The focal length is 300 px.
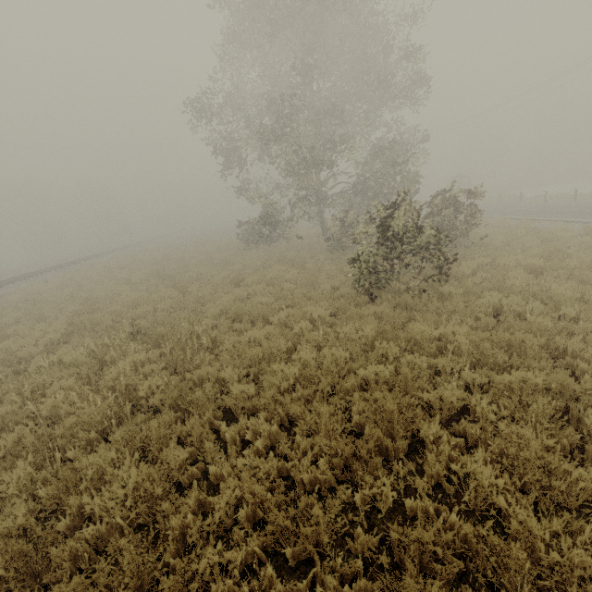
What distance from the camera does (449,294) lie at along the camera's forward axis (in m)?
9.44

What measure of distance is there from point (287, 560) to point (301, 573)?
0.67 feet

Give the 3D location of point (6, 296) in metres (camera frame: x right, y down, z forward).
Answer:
(-17.66, 0.03, 18.03)

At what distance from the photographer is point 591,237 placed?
12.5 metres

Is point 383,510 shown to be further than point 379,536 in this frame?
Yes

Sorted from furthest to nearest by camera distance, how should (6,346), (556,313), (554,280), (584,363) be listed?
(6,346)
(554,280)
(556,313)
(584,363)

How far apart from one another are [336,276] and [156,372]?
8314mm

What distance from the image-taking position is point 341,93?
2028 cm

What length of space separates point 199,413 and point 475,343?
5.80 m

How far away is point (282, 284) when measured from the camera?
11812 mm

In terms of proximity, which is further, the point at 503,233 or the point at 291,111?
the point at 291,111

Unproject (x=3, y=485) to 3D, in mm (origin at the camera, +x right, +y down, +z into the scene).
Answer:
(-4227, 2731, 4273)

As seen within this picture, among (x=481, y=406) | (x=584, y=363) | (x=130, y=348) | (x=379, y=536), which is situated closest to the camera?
(x=379, y=536)

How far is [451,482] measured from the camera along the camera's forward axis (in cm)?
381

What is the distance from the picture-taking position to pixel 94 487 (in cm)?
421

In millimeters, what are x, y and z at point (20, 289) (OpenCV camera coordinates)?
(-19364, -488, 20828)

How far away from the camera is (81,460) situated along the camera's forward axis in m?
4.25

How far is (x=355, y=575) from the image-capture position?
303 cm

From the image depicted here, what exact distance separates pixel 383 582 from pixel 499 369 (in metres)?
4.32

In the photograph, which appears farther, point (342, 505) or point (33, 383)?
point (33, 383)
